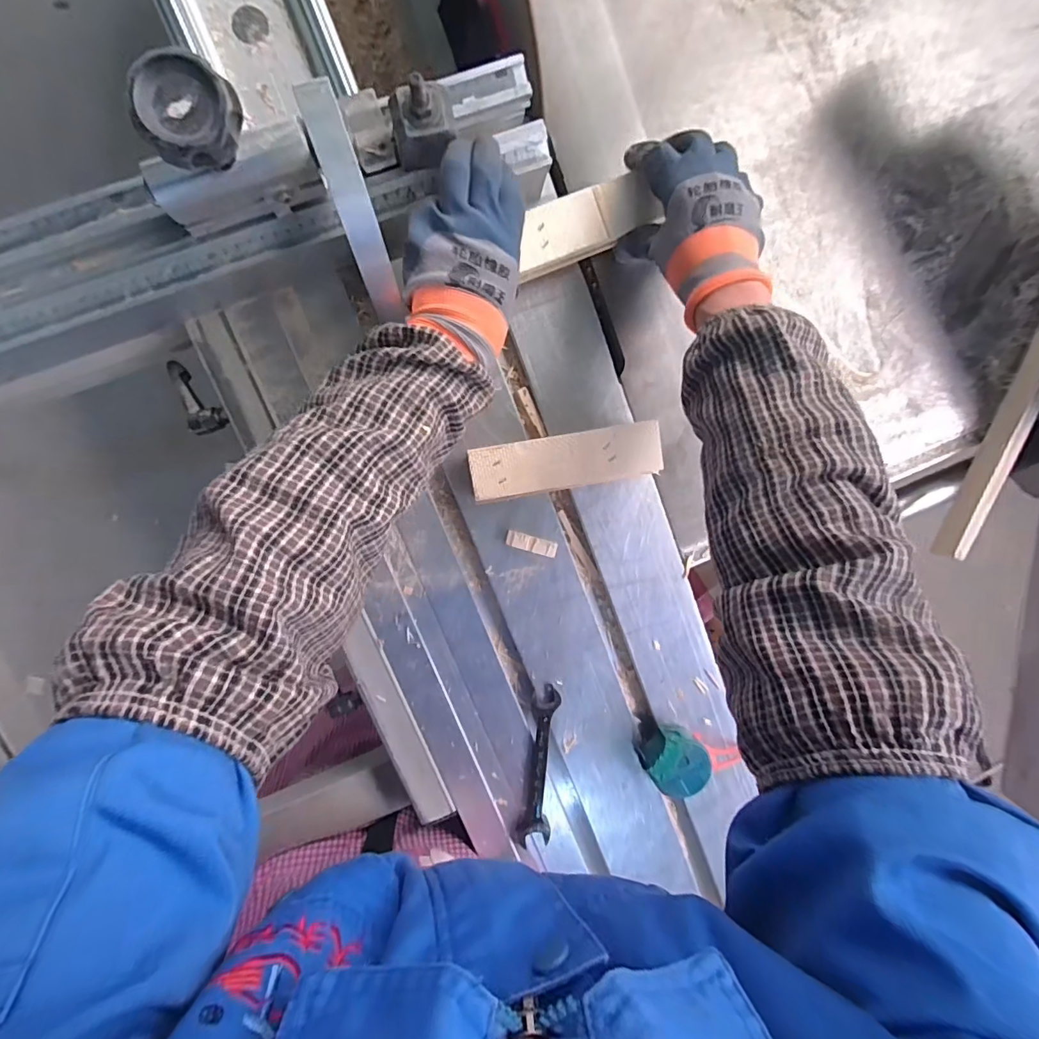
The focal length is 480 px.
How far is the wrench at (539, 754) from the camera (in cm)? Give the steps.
Edges: (546, 683), (533, 834)
True size across the line of sight ≈ 16.0 cm
Apparent size = sqrt((546 - 533)^2 + (834 - 683)^2) = 152 px
Depth = focal length * true size / apparent size = 480 * 16.0 / 152 = 50.5 cm
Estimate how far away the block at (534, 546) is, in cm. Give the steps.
Edges: (505, 537), (557, 552)
True size across the line of sight ≈ 5.3 cm
Apparent size = sqrt((557 - 505)^2 + (552 - 537)^2) = 54 px
Depth = focal length * true size / apparent size = 480 * 5.3 / 54 = 47.1 cm
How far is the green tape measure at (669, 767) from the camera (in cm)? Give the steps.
Edges: (654, 730), (702, 790)
True size across the line of sight ≈ 8.2 cm
Apparent size = sqrt((702 - 654)^2 + (790 - 730)^2) = 77 px
Depth = focal length * true size / apparent size = 480 * 8.2 / 77 = 51.1 cm
